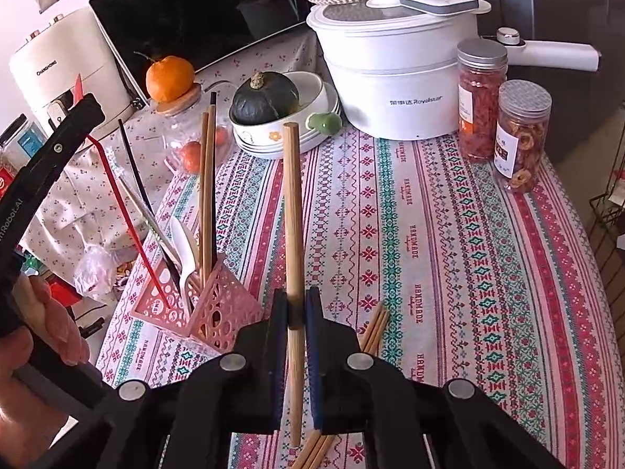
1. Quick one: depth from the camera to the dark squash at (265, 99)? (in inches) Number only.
16.9
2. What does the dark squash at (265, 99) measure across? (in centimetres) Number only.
9.7
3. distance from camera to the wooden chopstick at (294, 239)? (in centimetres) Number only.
13.2
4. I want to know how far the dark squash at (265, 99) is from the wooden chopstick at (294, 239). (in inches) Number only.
13.7
